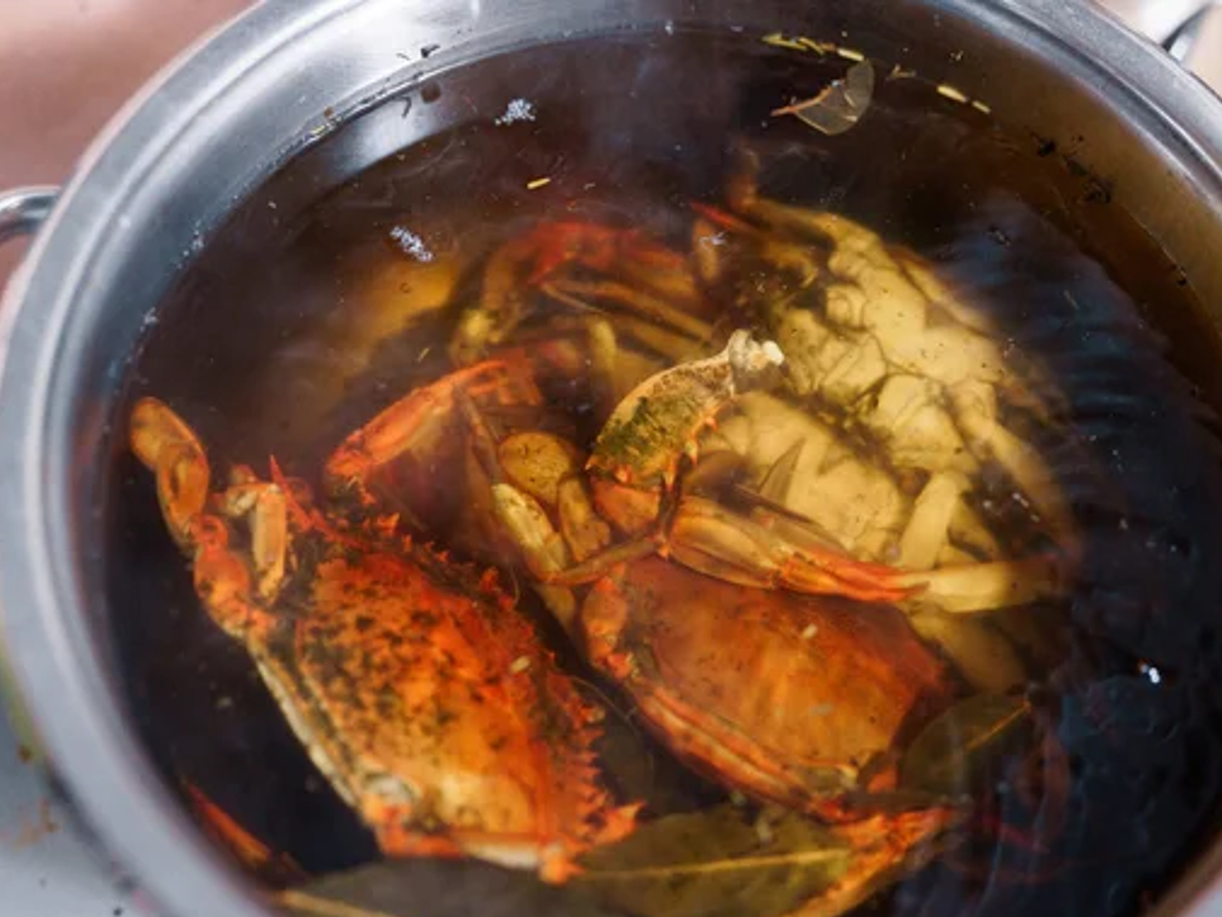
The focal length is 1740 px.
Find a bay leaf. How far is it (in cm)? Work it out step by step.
Pixel: (717, 869)
Edge pixels: (572, 881), (850, 857)
Span in the image = √((850 − 572)² + (881 − 857)²) = 279 px
Actual span ≈ 6.1 cm
Distance = focal length × actual span / span in the image = 1740 × 6.1 / 279 = 38.0 cm
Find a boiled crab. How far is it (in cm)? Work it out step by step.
Pixel: (715, 606)
Edge pixels: (419, 393), (952, 823)
Span in the image = √((952 − 419)² + (823 − 393)²) = 685 px
Actual span ≈ 16.4 cm
Distance = focal length × actual span / span in the image = 1740 × 16.4 / 685 = 41.7 cm
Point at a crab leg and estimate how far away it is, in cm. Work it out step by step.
Pixel: (777, 557)
Edge pixels: (669, 528), (920, 591)
Span in the image = √((920 − 669)² + (591 − 528)²) = 259 px
Actual span ≈ 6.3 cm
Distance = focal length × actual span / span in the image = 1740 × 6.3 / 259 = 42.3 cm
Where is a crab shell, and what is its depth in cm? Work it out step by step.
Pixel: (393, 666)
Edge pixels: (131, 424), (591, 845)
Span in the image = √((591 − 131)² + (845 − 424)²) = 624 px
Actual span ≈ 14.3 cm
Distance = focal length × actual span / span in the image = 1740 × 14.3 / 624 = 39.9 cm
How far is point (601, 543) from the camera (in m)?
0.424
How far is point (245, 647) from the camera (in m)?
0.399
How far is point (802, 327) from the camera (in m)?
0.463
